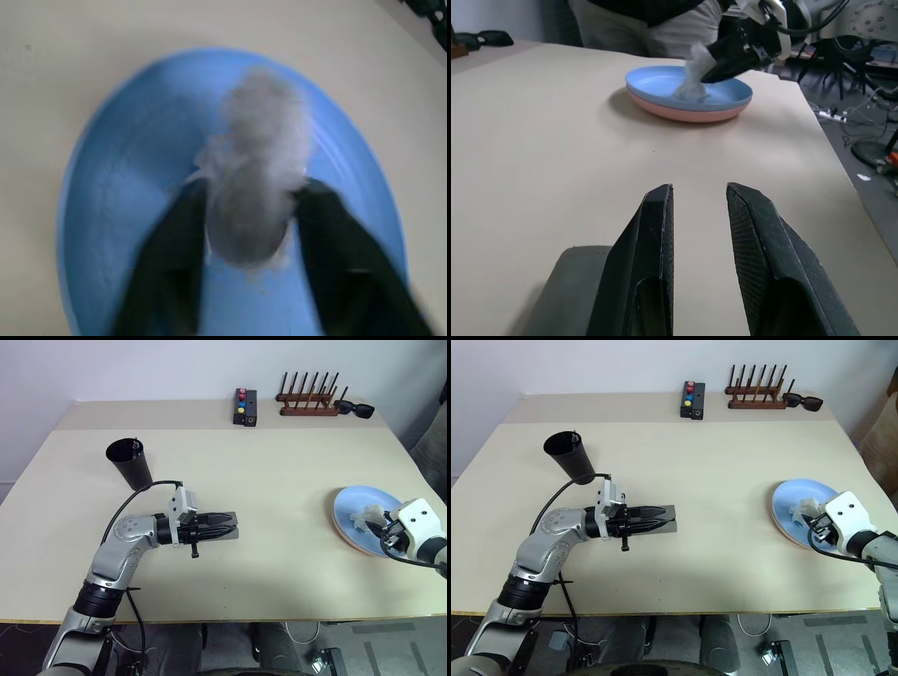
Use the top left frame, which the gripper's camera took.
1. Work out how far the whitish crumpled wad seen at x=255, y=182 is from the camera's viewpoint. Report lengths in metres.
Maybe 0.086 m.
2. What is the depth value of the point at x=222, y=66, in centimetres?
The depth is 17.6 cm.
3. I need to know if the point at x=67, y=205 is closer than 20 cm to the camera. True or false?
True
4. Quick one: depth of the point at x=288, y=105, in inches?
It's 3.6 in away.
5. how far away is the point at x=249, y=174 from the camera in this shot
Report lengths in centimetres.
It's roughly 8.7 cm from the lens.
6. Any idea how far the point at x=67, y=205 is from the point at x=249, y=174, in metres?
Roughly 0.084 m in a straight line.
